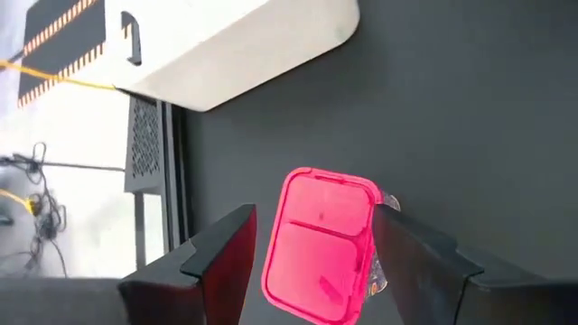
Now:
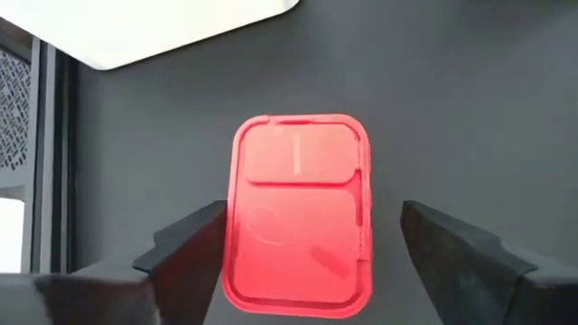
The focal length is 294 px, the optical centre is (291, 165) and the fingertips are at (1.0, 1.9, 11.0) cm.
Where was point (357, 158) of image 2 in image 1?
[366, 218]
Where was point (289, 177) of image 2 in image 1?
[315, 222]
